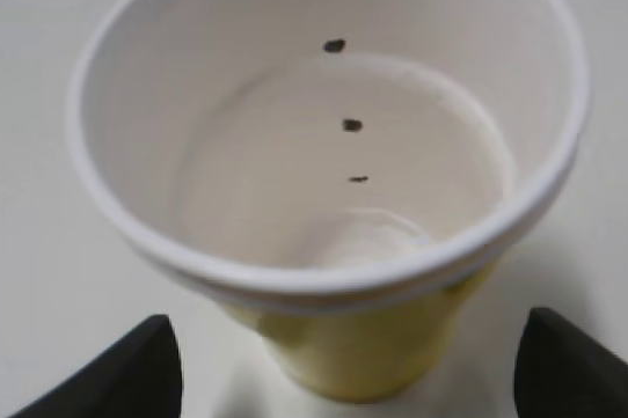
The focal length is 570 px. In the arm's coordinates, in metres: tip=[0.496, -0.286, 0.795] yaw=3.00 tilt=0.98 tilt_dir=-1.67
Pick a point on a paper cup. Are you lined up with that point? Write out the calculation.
Paper cup: at (322, 153)
Going straight down, the gripper lands at: (353, 372)
Error right in the image: about -0.006 m
Error up in the image: about 0.047 m
Image right, in the arm's axes = (cos(yaw), sin(yaw)) = (cos(3.00), sin(3.00)) = (-0.990, 0.141)
Image up, in the arm's axes = (-sin(yaw), cos(yaw)) = (-0.141, -0.990)
Move = error right * image right + error up * image up = -0.006 * (-0.990, 0.141) + 0.047 * (-0.141, -0.990) = (-0.001, -0.047) m
Goal = tip + move = (0.496, -0.286) + (-0.001, -0.047) = (0.495, -0.333) m
Distance to move = sqrt((-0.001)^2 + (-0.047)^2) = 0.047 m
Lined up (within 0.02 m)? 0.047 >= 0.02, so no
